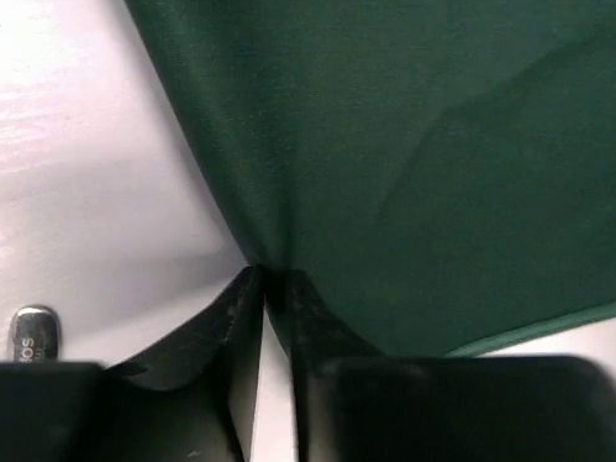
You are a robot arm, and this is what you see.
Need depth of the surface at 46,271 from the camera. 0.135 m
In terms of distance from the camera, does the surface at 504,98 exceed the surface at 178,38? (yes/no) yes
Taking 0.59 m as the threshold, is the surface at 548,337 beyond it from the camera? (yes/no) no
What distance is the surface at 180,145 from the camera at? 0.135 m
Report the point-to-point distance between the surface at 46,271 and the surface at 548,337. 0.231 m
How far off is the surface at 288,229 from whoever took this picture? 0.162 m
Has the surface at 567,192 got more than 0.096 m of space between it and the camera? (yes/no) yes
